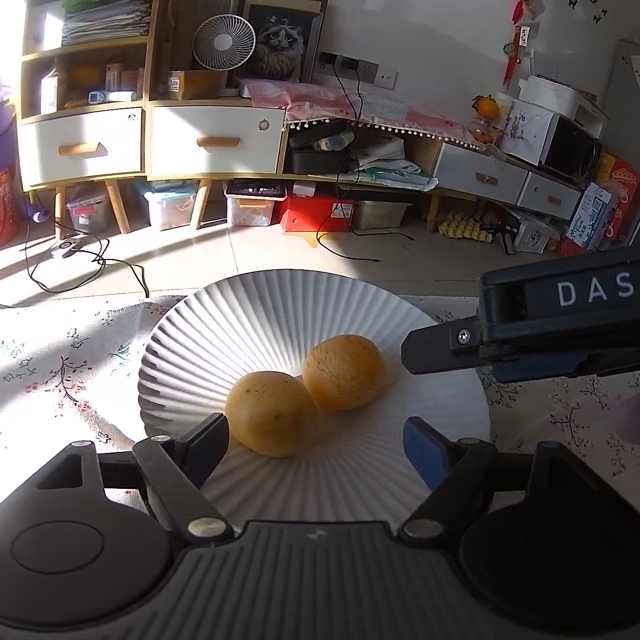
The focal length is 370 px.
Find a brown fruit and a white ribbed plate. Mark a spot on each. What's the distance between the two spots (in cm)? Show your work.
Brown fruit: pixel (342, 369), depth ~ 20.8 cm
White ribbed plate: pixel (263, 321), depth ~ 25.7 cm
Difference across the image ~ 6.0 cm
Depth difference = 25.7 - 20.8 = 4.9 cm
Distance = sqrt(difference across the image**2 + depth difference**2) = sqrt(6.0**2 + 4.9**2) = 7.7 cm
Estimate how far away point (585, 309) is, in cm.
6.6
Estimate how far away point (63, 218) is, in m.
0.86
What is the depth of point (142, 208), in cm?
99.3
